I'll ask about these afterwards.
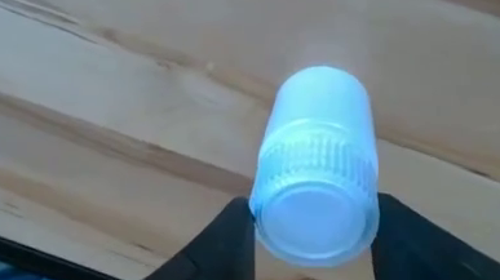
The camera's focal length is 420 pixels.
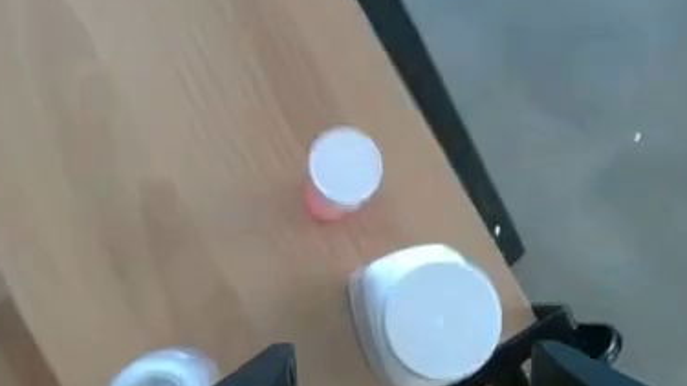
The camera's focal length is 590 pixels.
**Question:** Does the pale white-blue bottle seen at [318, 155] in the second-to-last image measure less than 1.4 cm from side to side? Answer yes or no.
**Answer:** no

